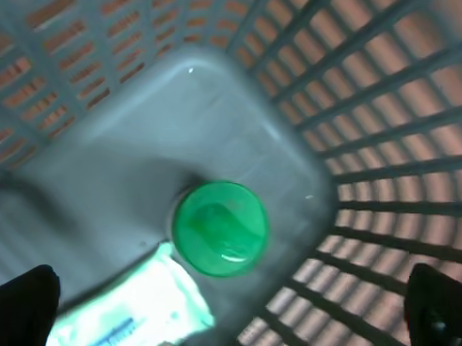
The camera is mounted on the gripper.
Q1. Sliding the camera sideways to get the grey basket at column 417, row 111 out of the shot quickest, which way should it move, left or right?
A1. Left

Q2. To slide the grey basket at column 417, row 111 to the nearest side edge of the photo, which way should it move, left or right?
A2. Right

